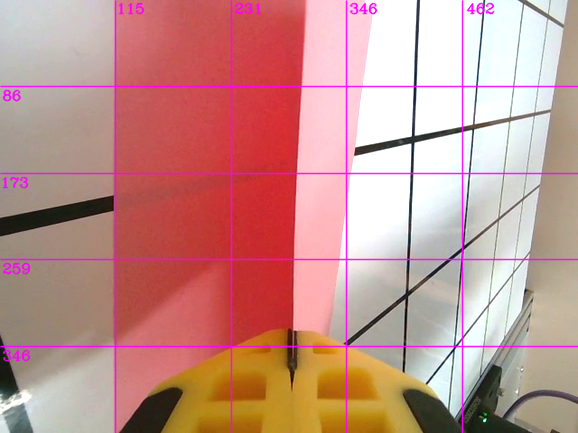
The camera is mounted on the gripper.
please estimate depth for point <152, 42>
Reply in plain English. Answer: Approximately 9.2 centimetres.
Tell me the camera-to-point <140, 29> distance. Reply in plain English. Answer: 9.0 centimetres or so.
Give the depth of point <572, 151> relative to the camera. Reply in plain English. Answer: 50.7 centimetres, roughly.
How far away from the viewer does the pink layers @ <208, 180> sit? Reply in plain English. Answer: Estimated at 11.1 centimetres.
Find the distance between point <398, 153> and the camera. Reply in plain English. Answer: 19.6 centimetres or so.
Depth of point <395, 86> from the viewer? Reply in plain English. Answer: The camera is 18.2 centimetres from point <395, 86>.
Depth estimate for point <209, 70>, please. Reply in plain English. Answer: That's 10.5 centimetres.
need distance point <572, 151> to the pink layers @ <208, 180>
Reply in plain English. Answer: Approximately 59.3 centimetres.
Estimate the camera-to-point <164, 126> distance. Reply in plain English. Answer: It's about 9.8 centimetres away.
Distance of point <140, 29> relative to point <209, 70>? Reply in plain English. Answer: Roughly 2.1 centimetres in a straight line.
